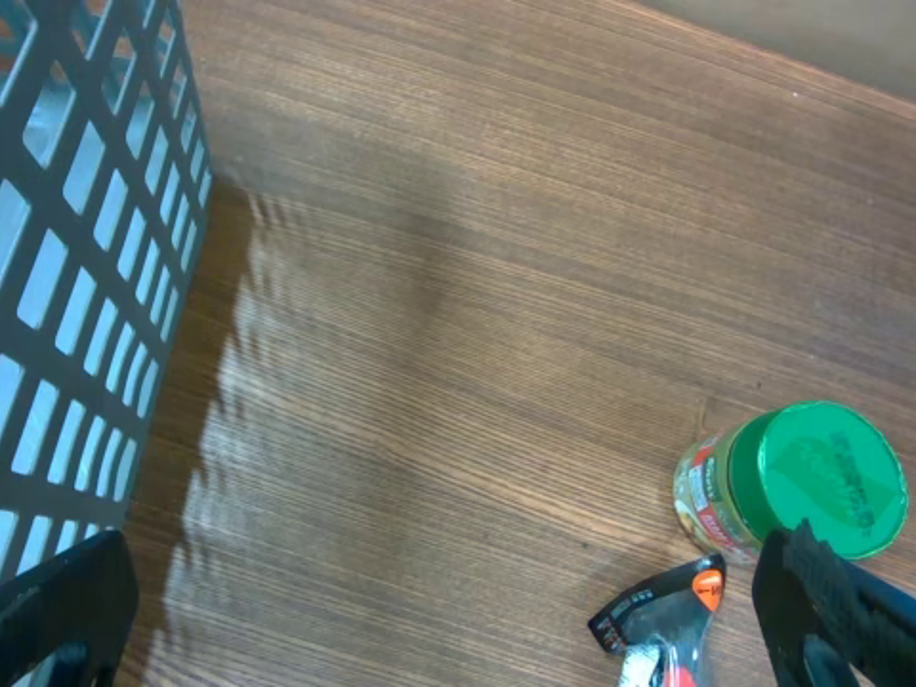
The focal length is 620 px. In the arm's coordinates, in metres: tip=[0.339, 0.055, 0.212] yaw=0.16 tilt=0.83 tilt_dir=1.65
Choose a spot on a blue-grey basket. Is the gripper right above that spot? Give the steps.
Blue-grey basket: at (23, 155)
Spot straight below the gripper: (401, 579)
Error right in the picture ≈ -0.102 m
Error up in the picture ≈ 0.094 m
Picture right, in the arm's axes = (cos(yaw), sin(yaw)) = (cos(0.16), sin(0.16)) = (0.987, 0.159)
Picture up, in the arm's axes = (-sin(yaw), cos(yaw)) = (-0.159, 0.987)
Move = error right × picture right + error up × picture up = -0.102 × (0.987, 0.159) + 0.094 × (-0.159, 0.987) = (-0.116, 0.077) m
New position = tip + move = (0.339, 0.055) + (-0.116, 0.077) = (0.223, 0.132) m
Length of the move = √((-0.116)² + 0.077²) = 0.139 m
Lined up (within 0.02 m)? 0.139 ≥ 0.02, so no
